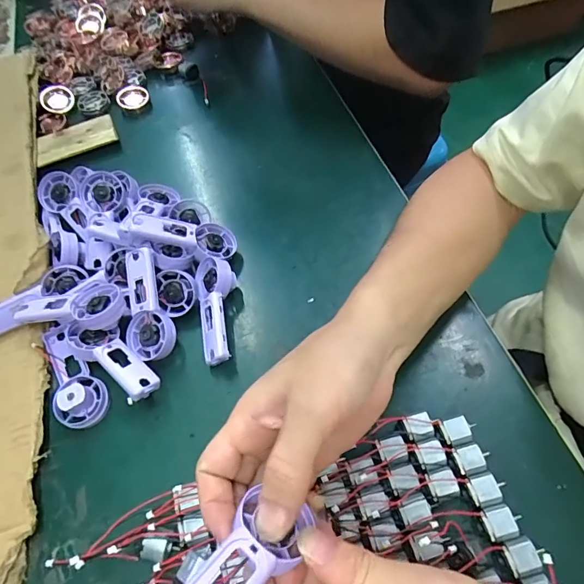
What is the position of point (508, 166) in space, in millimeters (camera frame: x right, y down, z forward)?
(167, -97, 332)

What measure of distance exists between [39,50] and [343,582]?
2.354 feet

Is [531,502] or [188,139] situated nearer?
[531,502]

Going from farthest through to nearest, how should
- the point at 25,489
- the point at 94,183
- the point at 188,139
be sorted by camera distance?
the point at 188,139 → the point at 94,183 → the point at 25,489

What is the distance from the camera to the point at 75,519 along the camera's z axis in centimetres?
30.7

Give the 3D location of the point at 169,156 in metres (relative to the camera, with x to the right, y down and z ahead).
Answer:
(-0.139, -0.154, 0.486)

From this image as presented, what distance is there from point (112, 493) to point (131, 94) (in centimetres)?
45.6

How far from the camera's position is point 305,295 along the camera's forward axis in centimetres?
38.4

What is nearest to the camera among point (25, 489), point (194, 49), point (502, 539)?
point (502, 539)

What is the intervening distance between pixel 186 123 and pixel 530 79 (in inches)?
58.16

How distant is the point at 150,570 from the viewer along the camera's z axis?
28.0 cm

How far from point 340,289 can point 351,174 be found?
149mm

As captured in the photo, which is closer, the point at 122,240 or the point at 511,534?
the point at 511,534

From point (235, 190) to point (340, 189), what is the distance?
0.113 metres

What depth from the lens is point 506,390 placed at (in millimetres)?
327

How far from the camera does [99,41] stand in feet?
1.909

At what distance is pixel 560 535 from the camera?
0.277 meters

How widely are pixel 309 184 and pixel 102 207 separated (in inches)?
8.33

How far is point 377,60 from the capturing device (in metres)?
0.458

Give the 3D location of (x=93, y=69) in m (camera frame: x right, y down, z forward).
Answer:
(-0.260, -0.291, 0.561)

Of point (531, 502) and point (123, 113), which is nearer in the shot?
point (531, 502)

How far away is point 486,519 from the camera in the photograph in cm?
27.1

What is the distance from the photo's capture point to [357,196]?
1.462 ft
